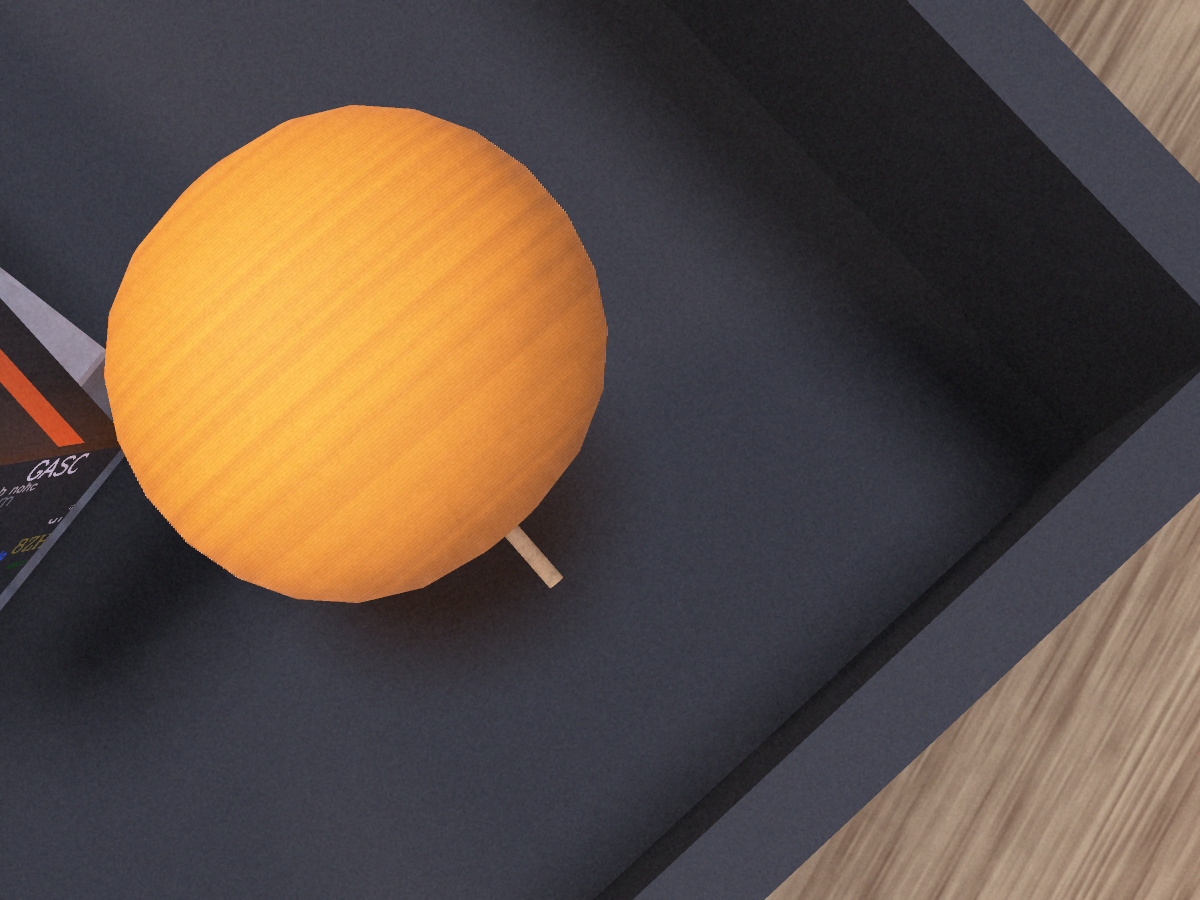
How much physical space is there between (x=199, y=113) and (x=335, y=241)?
0.502 feet

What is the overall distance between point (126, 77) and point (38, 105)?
0.017 metres

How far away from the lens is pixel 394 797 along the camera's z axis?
0.478m

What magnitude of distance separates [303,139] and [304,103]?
0.133m

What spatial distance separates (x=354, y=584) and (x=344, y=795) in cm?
11.9

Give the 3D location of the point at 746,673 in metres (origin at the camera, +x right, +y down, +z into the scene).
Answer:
(0.026, 0.040, 0.481)

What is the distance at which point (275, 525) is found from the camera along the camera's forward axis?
357 mm

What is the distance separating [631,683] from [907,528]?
0.187 feet

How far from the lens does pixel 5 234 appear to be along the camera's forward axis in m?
0.490

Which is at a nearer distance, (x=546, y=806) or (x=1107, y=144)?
(x=1107, y=144)

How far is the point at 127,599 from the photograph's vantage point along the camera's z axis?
0.482 metres

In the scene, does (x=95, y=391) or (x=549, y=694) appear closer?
(x=95, y=391)

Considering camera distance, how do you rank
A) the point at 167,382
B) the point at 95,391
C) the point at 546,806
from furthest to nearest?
the point at 546,806
the point at 95,391
the point at 167,382

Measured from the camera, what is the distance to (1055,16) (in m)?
0.498

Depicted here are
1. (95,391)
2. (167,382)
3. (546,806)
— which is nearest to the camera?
(167,382)

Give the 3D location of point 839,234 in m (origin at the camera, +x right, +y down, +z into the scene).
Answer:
(0.044, -0.039, 0.490)

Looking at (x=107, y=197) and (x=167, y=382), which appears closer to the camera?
(x=167, y=382)

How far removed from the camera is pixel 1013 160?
1.281ft

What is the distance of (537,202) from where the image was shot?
14.54 inches

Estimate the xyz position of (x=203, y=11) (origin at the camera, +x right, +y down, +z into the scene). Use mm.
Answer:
(-73, -81, 495)

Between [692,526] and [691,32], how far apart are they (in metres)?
0.092

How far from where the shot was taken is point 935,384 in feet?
1.597

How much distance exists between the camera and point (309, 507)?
0.354 m
